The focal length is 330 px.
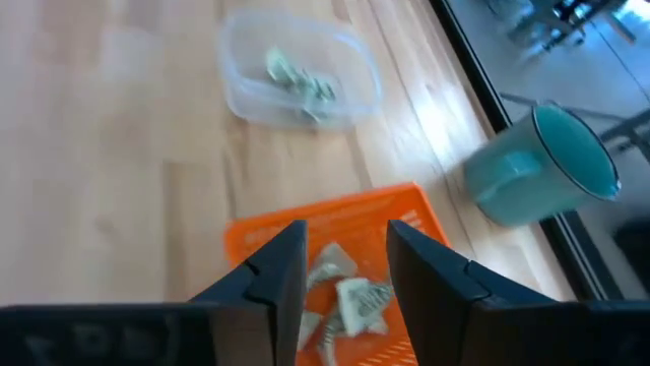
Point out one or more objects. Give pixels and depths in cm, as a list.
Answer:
- orange tray (345, 229): 25.9 cm
- handle (523, 164): 29.0 cm

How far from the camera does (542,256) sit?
367 mm

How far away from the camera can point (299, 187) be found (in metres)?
0.275

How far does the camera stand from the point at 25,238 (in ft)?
0.601

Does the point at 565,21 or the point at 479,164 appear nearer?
the point at 479,164

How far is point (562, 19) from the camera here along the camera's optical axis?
2989 mm

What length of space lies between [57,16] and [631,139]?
348.6cm

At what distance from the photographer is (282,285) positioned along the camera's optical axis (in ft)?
0.211

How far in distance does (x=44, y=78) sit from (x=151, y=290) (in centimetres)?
16.6

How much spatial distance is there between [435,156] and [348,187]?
0.128 meters

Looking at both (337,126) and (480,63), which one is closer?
(337,126)

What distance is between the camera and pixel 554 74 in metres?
2.910

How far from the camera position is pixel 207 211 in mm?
234

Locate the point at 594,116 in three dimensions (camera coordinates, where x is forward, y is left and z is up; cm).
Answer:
(283.4, -234.3, 56.4)

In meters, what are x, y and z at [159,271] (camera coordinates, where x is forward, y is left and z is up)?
(0.204, 0.101, -0.056)

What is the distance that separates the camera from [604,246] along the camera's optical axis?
2.033 metres

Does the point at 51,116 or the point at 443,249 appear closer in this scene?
the point at 443,249

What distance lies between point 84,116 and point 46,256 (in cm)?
9.8
